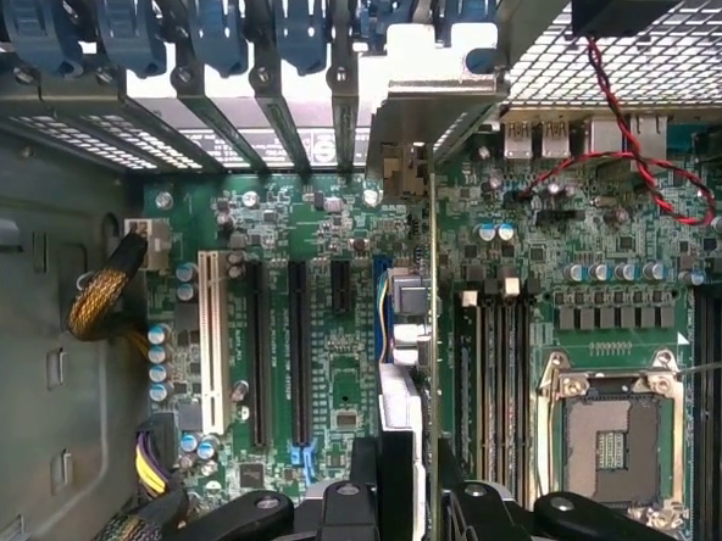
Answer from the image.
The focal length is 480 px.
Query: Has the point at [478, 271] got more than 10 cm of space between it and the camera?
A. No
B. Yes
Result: B.
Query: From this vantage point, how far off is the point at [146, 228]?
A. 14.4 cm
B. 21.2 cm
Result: B.
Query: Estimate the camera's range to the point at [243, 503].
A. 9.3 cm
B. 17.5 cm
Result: A.
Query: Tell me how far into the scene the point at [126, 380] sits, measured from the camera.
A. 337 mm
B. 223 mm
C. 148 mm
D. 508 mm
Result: B.
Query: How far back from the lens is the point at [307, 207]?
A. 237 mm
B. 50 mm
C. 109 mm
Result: A.
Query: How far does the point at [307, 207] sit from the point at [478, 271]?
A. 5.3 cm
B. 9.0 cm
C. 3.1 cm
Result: B.
